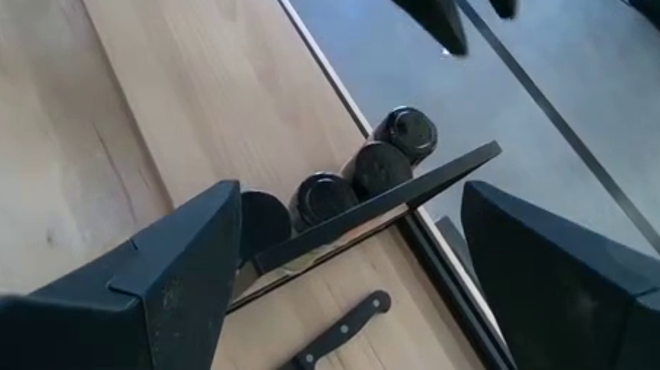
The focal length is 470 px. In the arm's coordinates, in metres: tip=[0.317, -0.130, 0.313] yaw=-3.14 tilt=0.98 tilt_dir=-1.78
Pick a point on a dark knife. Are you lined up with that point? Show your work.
Dark knife: at (336, 328)
Going straight down, the gripper lands at: (197, 359)
Gap right in the image ≈ 0.113 m
Gap up in the image ≈ 0.029 m
Image right, in the arm's axes = (cos(yaw), sin(yaw)) = (cos(-3.14), sin(-3.14)) = (-1.000, -0.002)
Image up, in the arm's axes = (-sin(yaw), cos(yaw)) = (0.002, -1.000)
Move = gap right · image right + gap up · image up = 0.113 · (-1.000, -0.002) + 0.029 · (0.002, -1.000) = (-0.113, -0.029) m
Target = tip + move = (0.317, -0.130) + (-0.113, -0.029) = (0.204, -0.159) m
Distance to move = √((-0.113)² + (-0.029)²) = 0.117 m
Lined up (within 0.02 m)? 0.117 ≥ 0.02, so no
